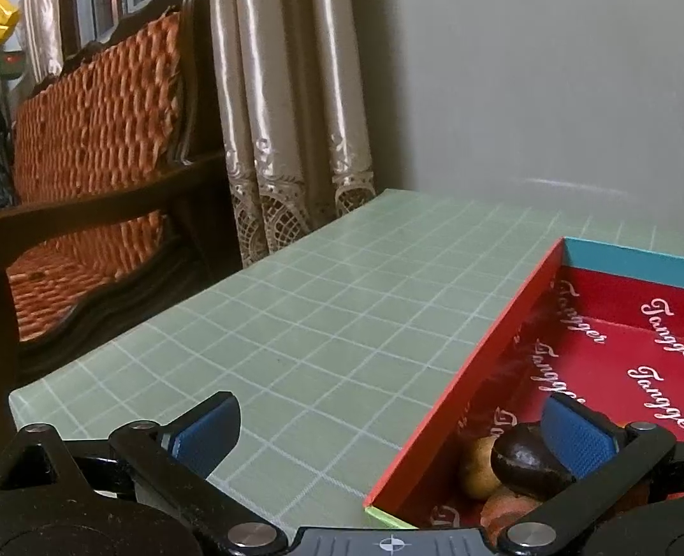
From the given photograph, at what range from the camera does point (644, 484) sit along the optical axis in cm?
6.9

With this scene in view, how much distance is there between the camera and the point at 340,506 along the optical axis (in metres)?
0.20

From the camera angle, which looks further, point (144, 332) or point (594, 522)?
point (144, 332)

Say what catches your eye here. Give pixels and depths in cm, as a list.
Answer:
- wooden armchair (94,219): 58.1 cm
- red box (674,346): 25.0 cm

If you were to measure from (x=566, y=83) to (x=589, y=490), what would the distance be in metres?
0.55

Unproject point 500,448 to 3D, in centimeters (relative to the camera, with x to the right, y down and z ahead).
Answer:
(5.6, 6.1, 15.7)

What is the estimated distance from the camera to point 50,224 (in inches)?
20.87

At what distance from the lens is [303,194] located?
0.67 m

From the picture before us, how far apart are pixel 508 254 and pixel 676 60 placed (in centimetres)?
30.7

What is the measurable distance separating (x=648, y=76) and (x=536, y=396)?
16.39 inches

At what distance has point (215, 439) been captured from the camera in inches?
4.52

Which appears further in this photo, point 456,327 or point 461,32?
point 461,32

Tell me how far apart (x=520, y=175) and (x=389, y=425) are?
44.6 centimetres

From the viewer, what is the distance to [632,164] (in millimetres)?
470

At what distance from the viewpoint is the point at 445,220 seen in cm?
51.2

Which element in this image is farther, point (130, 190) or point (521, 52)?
point (130, 190)

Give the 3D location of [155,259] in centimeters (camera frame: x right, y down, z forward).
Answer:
(-30.8, -3.1, 74.5)

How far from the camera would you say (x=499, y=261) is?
40.2 cm
